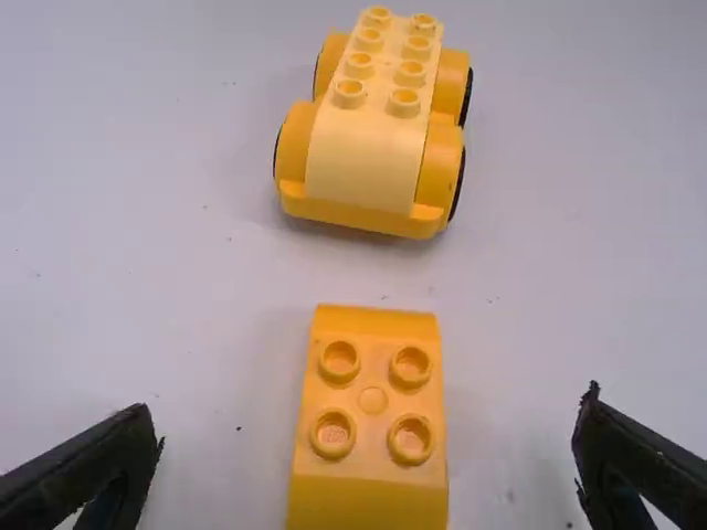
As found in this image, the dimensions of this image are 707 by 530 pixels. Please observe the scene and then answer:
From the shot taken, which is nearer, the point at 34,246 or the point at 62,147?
the point at 34,246

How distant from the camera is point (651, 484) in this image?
7.0cm

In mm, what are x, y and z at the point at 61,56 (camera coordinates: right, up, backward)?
(-142, 100, -200)

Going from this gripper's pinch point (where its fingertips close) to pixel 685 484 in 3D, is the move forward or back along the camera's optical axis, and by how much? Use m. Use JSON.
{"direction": "back", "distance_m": 0.032}

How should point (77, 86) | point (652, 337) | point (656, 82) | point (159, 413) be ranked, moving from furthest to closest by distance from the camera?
point (656, 82), point (77, 86), point (652, 337), point (159, 413)

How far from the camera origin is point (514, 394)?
0.121m

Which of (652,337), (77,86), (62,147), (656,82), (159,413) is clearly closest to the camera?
(159,413)

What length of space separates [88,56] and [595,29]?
27.5 centimetres

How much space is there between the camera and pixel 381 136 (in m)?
0.121

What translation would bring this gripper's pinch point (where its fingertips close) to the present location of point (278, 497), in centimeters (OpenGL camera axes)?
(-2.1, -2.0, -0.8)

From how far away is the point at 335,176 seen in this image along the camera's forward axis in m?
0.124

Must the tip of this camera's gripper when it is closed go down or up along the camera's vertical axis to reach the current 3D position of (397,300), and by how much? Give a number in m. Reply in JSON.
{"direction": "up", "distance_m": 0.024}

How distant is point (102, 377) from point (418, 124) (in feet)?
0.370

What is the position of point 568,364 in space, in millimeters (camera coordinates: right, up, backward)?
(61, -28, -127)

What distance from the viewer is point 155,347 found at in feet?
0.400

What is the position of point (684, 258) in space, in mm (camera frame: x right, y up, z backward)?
(116, 4, -154)

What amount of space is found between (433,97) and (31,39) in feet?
0.655

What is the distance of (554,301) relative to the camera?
0.458 feet

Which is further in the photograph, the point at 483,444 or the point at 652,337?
the point at 652,337

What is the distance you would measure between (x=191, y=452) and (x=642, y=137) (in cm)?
21.8

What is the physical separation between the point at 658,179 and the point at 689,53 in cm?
12.3

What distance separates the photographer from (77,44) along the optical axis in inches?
8.14

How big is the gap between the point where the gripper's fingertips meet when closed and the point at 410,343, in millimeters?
20

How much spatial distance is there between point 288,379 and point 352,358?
0.100ft

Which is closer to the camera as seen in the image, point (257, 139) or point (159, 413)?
point (159, 413)

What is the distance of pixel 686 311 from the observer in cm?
14.1

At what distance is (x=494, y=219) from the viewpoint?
15.9cm
